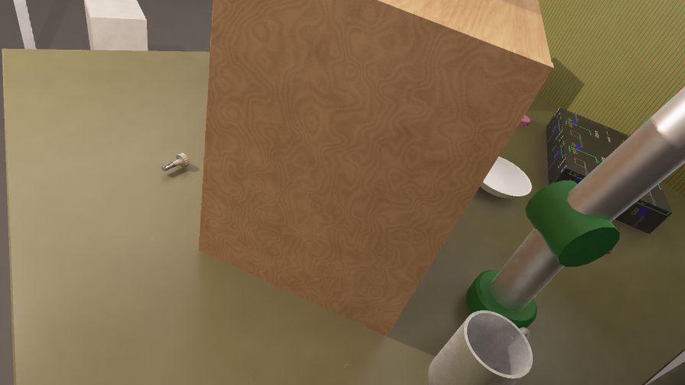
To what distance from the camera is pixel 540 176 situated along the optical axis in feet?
2.722

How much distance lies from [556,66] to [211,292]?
106.8cm

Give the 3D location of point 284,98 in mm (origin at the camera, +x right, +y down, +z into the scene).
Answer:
(-46, -75, 338)

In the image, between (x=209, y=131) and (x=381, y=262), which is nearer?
(x=209, y=131)

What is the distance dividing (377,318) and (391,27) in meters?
0.306

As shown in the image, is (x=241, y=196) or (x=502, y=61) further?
(x=241, y=196)

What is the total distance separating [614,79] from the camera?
1.005 metres

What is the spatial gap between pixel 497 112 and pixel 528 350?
0.241 metres

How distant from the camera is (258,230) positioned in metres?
0.438

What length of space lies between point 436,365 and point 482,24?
327 mm

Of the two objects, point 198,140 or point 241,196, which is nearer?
point 241,196

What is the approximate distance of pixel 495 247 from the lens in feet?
2.082

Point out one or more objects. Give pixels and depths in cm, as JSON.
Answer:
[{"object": "bowl", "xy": [506, 180], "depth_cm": 77.5}, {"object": "mug", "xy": [491, 348], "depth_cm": 44.3}, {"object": "bolt", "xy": [179, 161], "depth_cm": 57.6}]

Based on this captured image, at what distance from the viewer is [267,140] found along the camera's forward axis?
1.206 feet

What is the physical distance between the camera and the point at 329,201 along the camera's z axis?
38.4cm

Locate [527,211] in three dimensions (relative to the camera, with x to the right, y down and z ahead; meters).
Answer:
(0.201, 0.020, 0.458)

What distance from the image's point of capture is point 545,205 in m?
0.432

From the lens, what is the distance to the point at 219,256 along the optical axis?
48.5 cm
